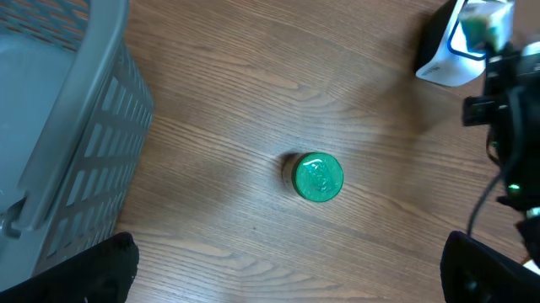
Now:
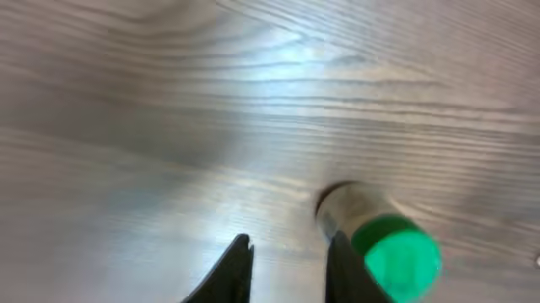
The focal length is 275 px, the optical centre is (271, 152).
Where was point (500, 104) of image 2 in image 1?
[471, 157]
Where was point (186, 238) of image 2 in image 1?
[302, 213]
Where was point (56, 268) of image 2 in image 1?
[231, 221]
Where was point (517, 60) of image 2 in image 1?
[475, 135]
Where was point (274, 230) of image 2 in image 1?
[350, 215]
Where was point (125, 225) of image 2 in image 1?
[272, 200]
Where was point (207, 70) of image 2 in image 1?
[325, 124]
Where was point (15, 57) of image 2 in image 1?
[248, 110]
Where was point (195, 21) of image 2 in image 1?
[323, 103]
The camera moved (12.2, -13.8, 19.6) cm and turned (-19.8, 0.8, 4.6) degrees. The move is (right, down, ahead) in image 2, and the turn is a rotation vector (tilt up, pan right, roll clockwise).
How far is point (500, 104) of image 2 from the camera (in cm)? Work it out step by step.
Same point in image 1: (471, 157)
Lens distortion: small
Without the rotation = (471, 157) rotated by (19.8, -0.8, -4.6) degrees = (474, 42)
Parallax in y = 42 - 104 = -62 px
Pixels from centre = 42 - 152 = -110 px
Depth = (focal length * move down - pixels from centre * move ahead) / parallax = (275 * (-13.8) - (-110) * 19.6) / (-62) = (-3795 - (-2156)) / (-62) = -1639 / (-62) = 26.4 cm
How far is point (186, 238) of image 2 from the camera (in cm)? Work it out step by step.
Same point in image 1: (302, 213)
Lens distortion: small
Without the rotation = (302, 213) rotated by (19.8, -0.8, -4.6) degrees = (299, 114)
Parallax in y = 114 - 238 = -124 px
Pixels from centre = 114 - 152 = -38 px
Depth = (focal length * move down - pixels from centre * move ahead) / parallax = (275 * (-13.8) - (-38) * 19.6) / (-124) = (-3795 - (-744.8)) / (-124) = -3050.2 / (-124) = 24.6 cm
